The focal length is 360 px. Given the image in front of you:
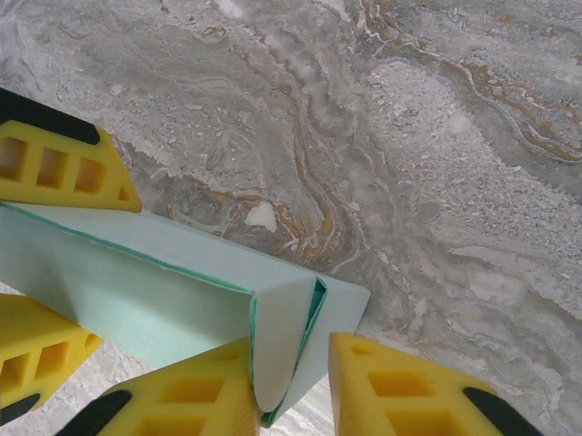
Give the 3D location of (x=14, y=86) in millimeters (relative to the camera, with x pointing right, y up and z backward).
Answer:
(-265, 126, -335)

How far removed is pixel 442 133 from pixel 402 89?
0.127 feet

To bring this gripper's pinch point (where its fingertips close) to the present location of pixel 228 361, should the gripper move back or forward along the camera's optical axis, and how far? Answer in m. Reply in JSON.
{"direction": "back", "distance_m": 0.018}

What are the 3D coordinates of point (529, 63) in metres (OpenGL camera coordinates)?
(0.135, 0.089, -0.200)

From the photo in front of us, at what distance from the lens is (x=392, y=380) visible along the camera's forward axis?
7.2cm

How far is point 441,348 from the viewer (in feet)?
0.573

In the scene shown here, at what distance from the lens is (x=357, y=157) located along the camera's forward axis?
0.215m

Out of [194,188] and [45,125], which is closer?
[45,125]

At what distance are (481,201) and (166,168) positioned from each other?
0.204 meters

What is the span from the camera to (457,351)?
0.565ft

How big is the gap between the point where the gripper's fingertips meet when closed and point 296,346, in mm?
4

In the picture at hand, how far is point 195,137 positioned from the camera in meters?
0.255

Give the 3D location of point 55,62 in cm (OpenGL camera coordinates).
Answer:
(-22.1, 14.6, -32.7)

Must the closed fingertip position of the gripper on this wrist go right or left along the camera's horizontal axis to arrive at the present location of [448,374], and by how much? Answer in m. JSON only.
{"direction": "right", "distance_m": 0.029}

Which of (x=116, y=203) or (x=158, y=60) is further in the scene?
(x=158, y=60)

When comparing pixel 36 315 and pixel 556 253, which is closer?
pixel 36 315

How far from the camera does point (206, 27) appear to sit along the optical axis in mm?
282

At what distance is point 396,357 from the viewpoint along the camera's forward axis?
7.6 centimetres

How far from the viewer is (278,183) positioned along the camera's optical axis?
0.225 metres

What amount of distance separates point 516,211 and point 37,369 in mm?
214

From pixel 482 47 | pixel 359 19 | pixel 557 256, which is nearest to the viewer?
pixel 557 256

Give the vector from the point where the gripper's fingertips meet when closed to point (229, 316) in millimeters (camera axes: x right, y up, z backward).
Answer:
(-18, 9, -3)

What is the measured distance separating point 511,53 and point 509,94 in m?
0.028

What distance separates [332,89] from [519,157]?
0.117 m

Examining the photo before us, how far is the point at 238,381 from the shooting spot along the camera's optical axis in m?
0.068

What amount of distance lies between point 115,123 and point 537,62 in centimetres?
29.4

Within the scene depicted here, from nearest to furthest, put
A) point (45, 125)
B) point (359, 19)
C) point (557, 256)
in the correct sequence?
point (45, 125) < point (557, 256) < point (359, 19)
